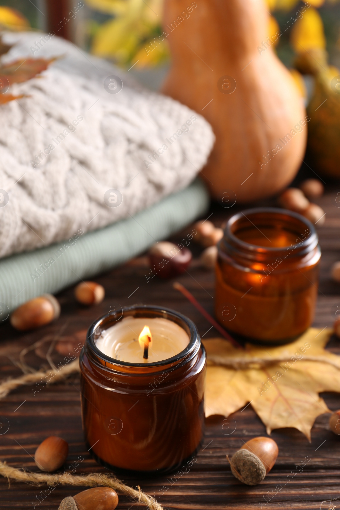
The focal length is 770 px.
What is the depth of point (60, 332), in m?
0.49
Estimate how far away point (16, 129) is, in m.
0.49
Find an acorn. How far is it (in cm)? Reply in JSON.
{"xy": [254, 460], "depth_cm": 37.3}
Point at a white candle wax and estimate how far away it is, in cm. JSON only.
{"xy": [130, 344], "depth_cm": 39.5}
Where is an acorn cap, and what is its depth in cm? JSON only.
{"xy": [247, 467], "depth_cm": 37.2}
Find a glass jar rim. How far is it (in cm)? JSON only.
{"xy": [143, 312], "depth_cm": 40.2}
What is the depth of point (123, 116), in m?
0.55
